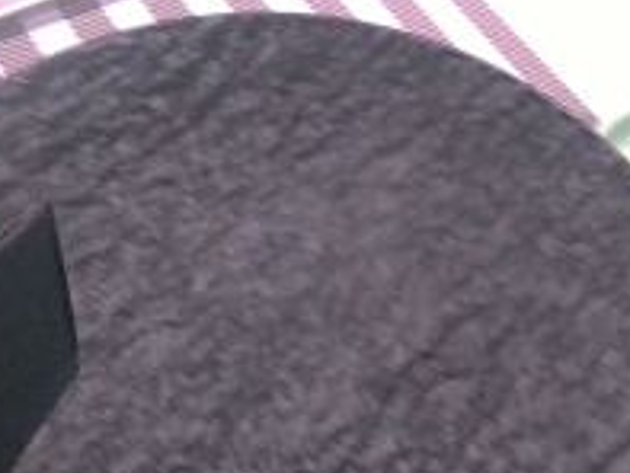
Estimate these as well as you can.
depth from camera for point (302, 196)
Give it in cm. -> The range from the camera to point (302, 196) is 17.6 cm.
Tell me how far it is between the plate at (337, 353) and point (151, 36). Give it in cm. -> A string stretched from the plate at (337, 353) to point (151, 36) would measure 9.2 cm.
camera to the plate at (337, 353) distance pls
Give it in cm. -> The camera is separated from the plate at (337, 353) by 16.1 cm.
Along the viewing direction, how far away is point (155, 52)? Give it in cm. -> In camera coordinates, point (155, 52) has a depth of 18.1 cm.
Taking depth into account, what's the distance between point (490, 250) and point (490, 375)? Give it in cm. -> Measured point to point, point (490, 250) and point (490, 375) are 3.2 cm apart.
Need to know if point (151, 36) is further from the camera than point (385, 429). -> yep
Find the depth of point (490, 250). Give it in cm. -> Along the camera's viewing axis, point (490, 250) is 17.3 cm out.
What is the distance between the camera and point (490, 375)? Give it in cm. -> The camera is separated from point (490, 375) by 15.9 cm.
